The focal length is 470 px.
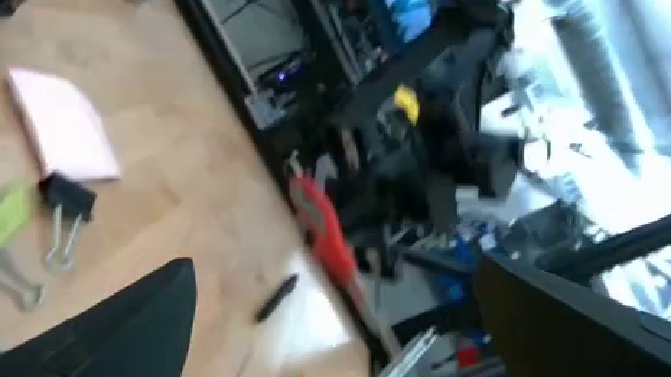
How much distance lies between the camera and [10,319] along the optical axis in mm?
209

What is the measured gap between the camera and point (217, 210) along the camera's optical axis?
47.0 centimetres

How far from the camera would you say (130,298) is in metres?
0.08

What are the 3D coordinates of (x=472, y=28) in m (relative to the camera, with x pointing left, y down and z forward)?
(-0.180, -0.212, 0.637)

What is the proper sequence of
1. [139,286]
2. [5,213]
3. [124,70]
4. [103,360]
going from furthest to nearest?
[124,70] > [5,213] > [139,286] > [103,360]

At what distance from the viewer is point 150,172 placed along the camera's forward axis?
0.38 meters

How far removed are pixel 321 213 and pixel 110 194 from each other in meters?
0.17

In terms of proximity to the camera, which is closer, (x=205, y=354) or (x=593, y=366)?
(x=593, y=366)

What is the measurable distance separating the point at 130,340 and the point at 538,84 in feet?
14.78

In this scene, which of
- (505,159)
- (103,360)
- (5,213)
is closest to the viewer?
(103,360)

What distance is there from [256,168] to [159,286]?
56.0 centimetres

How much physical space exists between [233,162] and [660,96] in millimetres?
4004

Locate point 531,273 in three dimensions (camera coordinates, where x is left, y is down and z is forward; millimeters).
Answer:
(-37, 16, 93)

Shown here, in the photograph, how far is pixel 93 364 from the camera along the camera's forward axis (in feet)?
0.20

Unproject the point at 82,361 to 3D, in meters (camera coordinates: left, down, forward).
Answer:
(0.033, 0.023, 0.058)

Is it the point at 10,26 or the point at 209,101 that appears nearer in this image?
the point at 10,26

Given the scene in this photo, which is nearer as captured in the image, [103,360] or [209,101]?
[103,360]

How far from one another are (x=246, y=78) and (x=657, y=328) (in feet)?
2.34

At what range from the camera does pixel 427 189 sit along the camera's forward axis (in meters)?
0.44

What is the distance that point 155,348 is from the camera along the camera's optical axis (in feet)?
0.26

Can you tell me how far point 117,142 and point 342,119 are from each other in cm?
20.3

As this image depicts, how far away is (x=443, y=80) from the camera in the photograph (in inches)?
21.92

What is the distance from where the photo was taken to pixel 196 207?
433mm
